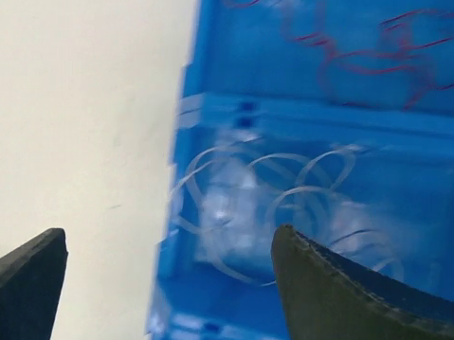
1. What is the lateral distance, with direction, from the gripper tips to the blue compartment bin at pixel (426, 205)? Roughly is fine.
right: 21 centimeters
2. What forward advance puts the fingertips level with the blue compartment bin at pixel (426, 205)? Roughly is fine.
about 12 centimeters
